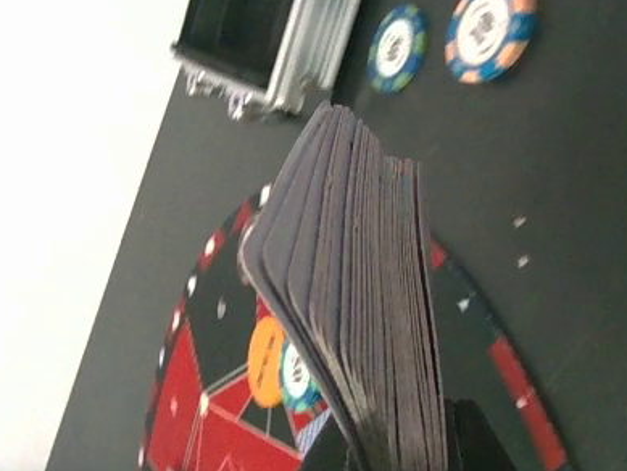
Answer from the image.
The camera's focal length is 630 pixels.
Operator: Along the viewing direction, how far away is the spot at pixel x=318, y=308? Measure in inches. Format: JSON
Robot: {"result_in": 3.2}
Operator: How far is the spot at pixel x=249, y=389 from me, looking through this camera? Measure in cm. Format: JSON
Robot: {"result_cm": 37.8}
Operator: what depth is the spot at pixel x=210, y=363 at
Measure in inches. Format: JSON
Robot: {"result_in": 17.2}
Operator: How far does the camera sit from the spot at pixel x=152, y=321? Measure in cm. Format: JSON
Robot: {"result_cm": 57.8}
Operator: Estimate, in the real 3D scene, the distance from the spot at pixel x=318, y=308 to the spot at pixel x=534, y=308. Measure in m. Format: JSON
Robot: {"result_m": 0.137}
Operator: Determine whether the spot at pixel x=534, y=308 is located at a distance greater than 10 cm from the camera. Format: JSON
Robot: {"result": true}
